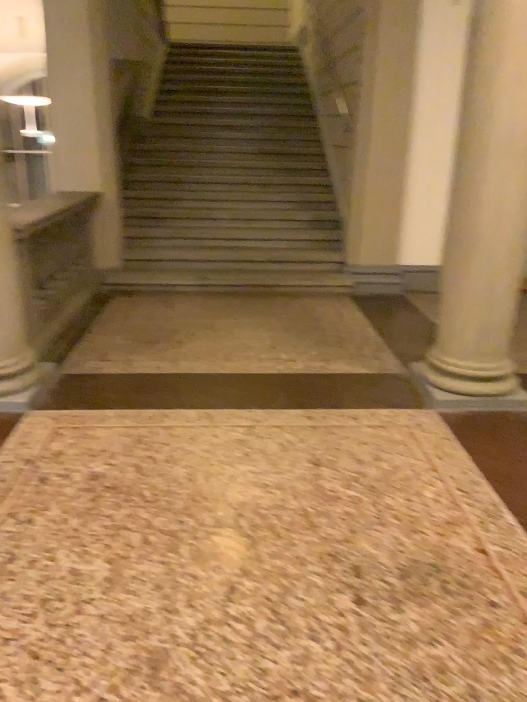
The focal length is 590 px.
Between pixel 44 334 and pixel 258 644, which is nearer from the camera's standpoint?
pixel 258 644

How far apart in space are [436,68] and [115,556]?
8.74 ft

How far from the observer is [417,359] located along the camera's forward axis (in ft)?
12.2

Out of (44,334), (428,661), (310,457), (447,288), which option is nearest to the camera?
(428,661)

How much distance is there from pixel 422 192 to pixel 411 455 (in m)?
1.41

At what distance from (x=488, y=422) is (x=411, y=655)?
1.62 meters

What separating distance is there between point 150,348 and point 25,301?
93 centimetres

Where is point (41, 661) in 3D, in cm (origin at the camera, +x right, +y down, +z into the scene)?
(-61, 88, 162)

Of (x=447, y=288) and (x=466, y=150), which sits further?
(x=447, y=288)

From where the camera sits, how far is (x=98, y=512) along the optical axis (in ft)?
7.34

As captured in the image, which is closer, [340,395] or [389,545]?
[389,545]

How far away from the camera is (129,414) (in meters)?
3.02

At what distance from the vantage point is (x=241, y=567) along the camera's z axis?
1.98 metres

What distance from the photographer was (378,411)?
312cm

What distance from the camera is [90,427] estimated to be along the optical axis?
2869 mm

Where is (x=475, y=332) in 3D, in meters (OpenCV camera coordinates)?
(1.16, -0.06, 3.20)

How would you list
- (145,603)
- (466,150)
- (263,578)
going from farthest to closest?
(466,150) → (263,578) → (145,603)

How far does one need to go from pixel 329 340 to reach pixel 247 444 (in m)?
1.55

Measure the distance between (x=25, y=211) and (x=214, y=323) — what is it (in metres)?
1.59

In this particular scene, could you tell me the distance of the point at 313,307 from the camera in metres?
4.90

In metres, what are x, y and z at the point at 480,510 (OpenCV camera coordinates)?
(0.86, 0.66, 2.32)

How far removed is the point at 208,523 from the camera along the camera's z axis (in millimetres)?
2195

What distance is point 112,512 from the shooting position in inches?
88.2
